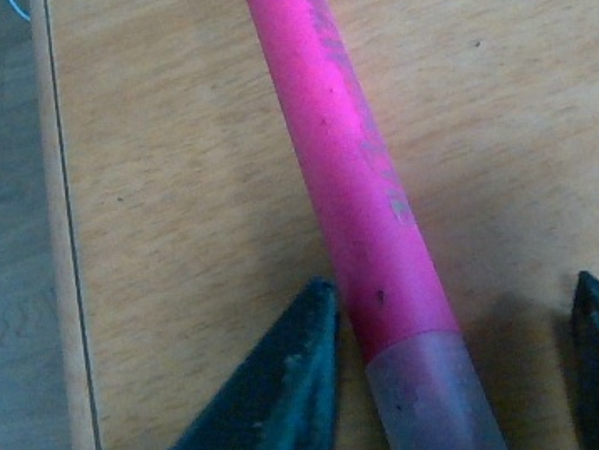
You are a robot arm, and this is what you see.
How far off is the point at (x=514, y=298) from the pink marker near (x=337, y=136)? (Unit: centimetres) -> ~3.8 centimetres
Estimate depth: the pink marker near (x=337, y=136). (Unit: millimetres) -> ~107 millimetres
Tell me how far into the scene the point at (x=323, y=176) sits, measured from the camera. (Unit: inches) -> ~4.1 inches
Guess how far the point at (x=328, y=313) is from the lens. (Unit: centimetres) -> ~9.2 centimetres
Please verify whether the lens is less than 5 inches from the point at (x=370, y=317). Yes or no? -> Yes
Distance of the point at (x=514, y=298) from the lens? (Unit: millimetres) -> ~101 millimetres
